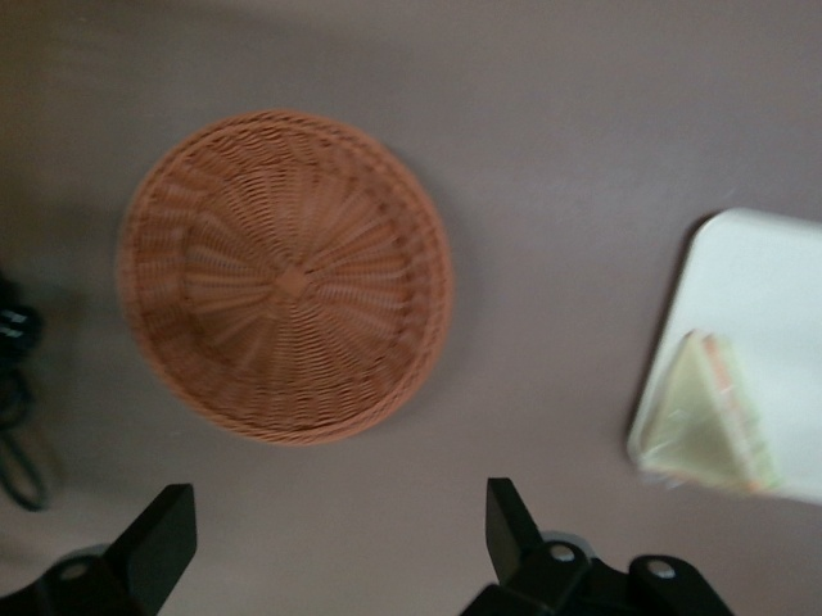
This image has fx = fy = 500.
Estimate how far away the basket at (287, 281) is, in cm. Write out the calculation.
Physical span ≈ 28.9 cm
Edges: (165, 155), (407, 397)
Apparent span = √((407 - 165)² + (397 - 155)²) = 342 px
Distance from the camera = focal length · physical span / apparent span = 500 · 28.9 / 342 = 42.3 cm
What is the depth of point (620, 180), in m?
0.455
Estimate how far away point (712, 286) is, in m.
0.471
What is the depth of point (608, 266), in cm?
47.3
